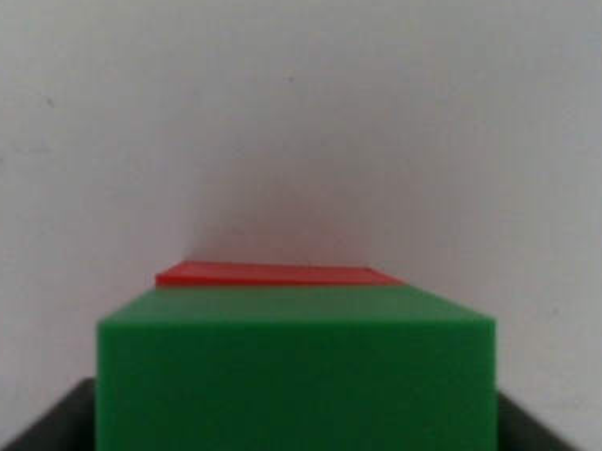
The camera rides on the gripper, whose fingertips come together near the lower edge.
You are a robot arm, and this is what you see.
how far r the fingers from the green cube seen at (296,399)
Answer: It's 29 mm.
